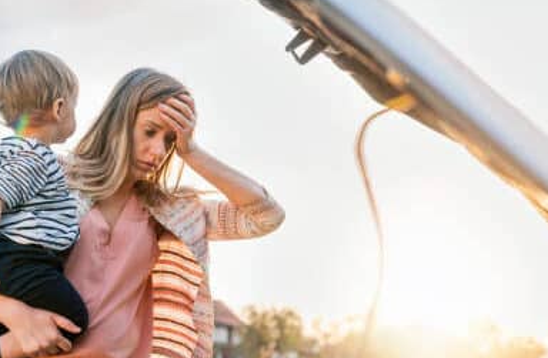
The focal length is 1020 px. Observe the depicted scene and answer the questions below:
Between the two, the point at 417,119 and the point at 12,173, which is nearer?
the point at 417,119

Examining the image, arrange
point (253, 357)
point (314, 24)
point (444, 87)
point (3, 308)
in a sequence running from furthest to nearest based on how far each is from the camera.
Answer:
point (253, 357) > point (3, 308) > point (314, 24) > point (444, 87)

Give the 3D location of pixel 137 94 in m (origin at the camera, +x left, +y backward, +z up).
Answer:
(0.33, -2.49, 0.21)

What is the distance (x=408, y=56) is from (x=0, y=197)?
1.38m

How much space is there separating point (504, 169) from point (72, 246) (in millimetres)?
1414

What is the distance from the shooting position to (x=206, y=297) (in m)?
2.71

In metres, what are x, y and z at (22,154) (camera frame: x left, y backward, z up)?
(0.60, -2.41, 0.06)

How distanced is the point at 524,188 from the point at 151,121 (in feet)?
4.26

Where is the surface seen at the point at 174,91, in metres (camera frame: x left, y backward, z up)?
(0.24, -2.49, 0.21)

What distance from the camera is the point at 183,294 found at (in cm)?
264

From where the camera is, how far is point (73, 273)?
8.08ft

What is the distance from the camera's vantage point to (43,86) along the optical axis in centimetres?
249

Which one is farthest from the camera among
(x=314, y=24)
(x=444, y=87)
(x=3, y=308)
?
(x=3, y=308)

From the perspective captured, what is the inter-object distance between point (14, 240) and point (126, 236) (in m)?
0.28

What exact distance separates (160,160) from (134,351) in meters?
0.48

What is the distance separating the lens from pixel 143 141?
2495mm

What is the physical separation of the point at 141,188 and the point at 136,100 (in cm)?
26

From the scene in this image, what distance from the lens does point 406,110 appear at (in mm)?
1462

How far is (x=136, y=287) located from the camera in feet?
8.23

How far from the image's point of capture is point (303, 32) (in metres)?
1.59

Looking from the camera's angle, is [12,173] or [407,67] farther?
[12,173]

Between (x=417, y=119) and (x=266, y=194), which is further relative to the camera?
(x=266, y=194)

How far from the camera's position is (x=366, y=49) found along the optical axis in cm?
128
